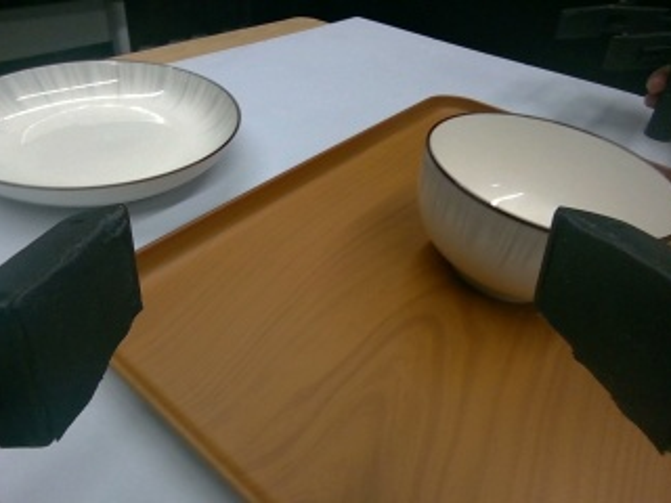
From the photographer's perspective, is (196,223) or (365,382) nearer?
(365,382)

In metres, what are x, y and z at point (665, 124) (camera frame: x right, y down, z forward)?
(0.288, -0.111, 0.415)

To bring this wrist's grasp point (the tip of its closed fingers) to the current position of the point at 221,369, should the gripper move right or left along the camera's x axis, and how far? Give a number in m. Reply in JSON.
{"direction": "left", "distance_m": 0.045}

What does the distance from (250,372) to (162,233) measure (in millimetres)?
105

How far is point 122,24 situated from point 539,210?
70.44 inches

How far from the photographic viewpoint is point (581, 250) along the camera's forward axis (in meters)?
0.084

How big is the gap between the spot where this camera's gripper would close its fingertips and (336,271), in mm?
132

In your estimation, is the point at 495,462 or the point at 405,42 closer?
the point at 495,462

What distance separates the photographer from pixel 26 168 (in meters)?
0.267

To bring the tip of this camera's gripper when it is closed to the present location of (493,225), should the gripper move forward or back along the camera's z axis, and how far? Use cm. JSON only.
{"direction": "forward", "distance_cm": 7.8}

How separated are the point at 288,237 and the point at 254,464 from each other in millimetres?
127

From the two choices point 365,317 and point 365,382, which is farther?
point 365,317

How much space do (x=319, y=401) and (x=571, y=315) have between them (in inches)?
4.54

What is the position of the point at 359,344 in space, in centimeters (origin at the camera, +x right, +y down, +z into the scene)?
(1.0, 4.1, 20.4)

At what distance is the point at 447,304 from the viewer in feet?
0.757

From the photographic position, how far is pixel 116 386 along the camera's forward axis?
0.571 feet

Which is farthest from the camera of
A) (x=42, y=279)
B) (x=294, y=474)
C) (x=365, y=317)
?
(x=365, y=317)

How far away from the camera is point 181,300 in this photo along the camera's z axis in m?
0.208

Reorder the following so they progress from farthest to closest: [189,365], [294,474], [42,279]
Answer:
[189,365], [294,474], [42,279]

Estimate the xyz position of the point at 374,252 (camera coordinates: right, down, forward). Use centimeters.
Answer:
(2.1, 0.1, 25.4)

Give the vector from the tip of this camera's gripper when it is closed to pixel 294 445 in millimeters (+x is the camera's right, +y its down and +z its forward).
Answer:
(-13, 75, 57)

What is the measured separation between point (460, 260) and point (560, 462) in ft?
0.289

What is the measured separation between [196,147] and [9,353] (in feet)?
0.891

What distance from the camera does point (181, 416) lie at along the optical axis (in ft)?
0.540

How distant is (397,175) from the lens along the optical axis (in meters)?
0.325

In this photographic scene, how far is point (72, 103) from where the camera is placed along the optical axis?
315 mm

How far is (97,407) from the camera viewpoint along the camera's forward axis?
16.6 centimetres
